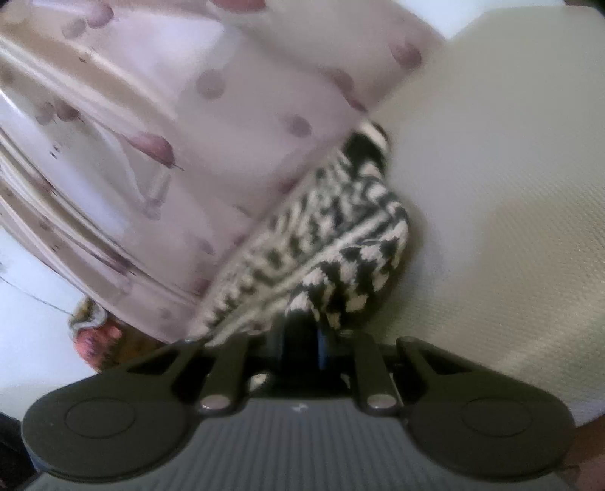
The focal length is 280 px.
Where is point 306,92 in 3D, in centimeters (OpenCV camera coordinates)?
(0.8, -37.2, 55.0)

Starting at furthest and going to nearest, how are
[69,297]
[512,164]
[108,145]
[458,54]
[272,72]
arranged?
[69,297]
[108,145]
[272,72]
[458,54]
[512,164]

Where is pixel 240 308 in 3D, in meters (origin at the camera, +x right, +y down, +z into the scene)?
(-0.102, 0.080, 0.447)

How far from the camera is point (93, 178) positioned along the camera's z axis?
2.400ft

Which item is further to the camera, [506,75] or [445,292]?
[506,75]

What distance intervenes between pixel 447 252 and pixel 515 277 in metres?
0.053

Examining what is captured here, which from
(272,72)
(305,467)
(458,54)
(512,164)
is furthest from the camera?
(272,72)

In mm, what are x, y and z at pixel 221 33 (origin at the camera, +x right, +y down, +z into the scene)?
(-180, -502, 459)

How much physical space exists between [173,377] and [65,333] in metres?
1.810

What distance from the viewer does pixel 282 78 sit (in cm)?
53.2

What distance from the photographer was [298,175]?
2.237 ft

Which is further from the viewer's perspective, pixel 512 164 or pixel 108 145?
pixel 108 145

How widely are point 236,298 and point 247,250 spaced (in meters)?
0.259

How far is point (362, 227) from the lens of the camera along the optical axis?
0.850 feet

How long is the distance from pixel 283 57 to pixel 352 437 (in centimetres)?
65.0

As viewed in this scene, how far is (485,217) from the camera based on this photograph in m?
0.142

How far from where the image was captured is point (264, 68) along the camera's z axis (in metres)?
0.517

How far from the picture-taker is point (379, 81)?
49.3 cm

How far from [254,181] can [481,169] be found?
0.599 m

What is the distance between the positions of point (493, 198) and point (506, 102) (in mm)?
115

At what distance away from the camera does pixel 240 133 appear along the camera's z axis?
0.613m

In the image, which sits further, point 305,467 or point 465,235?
point 465,235

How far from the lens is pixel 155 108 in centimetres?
55.6
